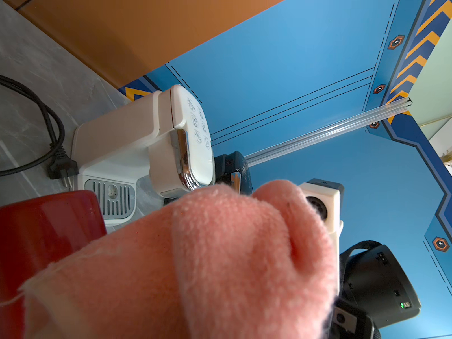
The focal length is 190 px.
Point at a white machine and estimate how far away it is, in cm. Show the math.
Location: (151, 138)
Opposite edges: (120, 107), (156, 191)
Apparent size = √((156 - 120)² + (191 - 107)²) = 91 px
Real size ≈ 16.7 cm
Depth = focal length · real size / apparent size = 190 · 16.7 / 91 = 34.9 cm
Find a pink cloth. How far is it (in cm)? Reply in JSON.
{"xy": [247, 290], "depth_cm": 5.2}
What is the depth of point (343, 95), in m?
0.752
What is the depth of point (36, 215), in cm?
14.6
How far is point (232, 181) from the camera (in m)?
0.517
